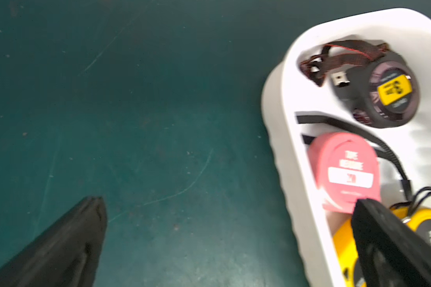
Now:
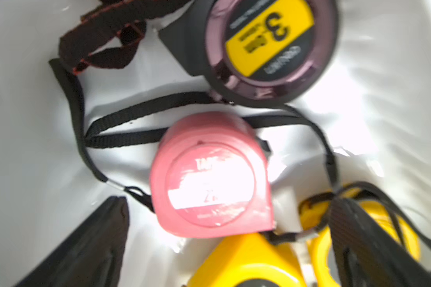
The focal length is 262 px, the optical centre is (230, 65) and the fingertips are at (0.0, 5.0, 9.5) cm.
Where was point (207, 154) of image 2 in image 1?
[352, 149]
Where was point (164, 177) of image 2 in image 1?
[327, 157]
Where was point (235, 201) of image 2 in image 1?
[363, 186]
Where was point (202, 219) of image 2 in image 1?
[343, 194]
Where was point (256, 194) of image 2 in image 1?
[374, 185]
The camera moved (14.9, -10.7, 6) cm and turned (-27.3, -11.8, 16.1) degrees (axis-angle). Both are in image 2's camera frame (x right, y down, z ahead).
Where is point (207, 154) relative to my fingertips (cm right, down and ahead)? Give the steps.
Same point in image 1: (352, 149)
Lens distortion: small
With the camera's turn undone = (352, 149) rotated by (27.3, 11.8, -16.1) degrees = (428, -26)
Disparity in x = 428 − 207 = 221 px
Pixels from centre = 428 − 230 = 198 px
Depth = (focal length × move right − pixels from centre × move ahead) / disparity = (262 × 14.9 − 198 × 6) / 221 = (3903.8 − 1188) / 221 = 2715.8 / 221 = 12.3 cm
Right of the camera ≈ -1.1 cm
Down from the camera ≈ 3.9 cm
Offset = (right, down, depth) − fingertips = (-1.1, 3.9, 12.3) − (0.0, 5.0, 9.5) = (-1.1, -1.1, 2.8) cm
Would the fingertips close on that exact spot? no
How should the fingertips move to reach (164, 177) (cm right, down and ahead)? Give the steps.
Same point in image 1: (327, 157)
Lens distortion: small
With the camera's turn undone = (327, 157) rotated by (27.3, 11.8, -16.1) degrees = (397, -9)
Disparity in x = 397 − 164 = 233 px
Pixels from centre = 397 − 230 = 167 px
Depth = (focal length × move right − pixels from centre × move ahead) / disparity = (262 × 14.9 − 167 × 6) / 233 = (3903.8 − 1002) / 233 = 2901.8 / 233 = 12.5 cm
Right of the camera ≈ -3.1 cm
Down from the camera ≈ 4.9 cm
Offset = (right, down, depth) − fingertips = (-3.1, 4.9, 12.5) − (0.0, 5.0, 9.5) = (-3.1, -0.1, 3.0) cm
Would the fingertips close on that exact spot? no
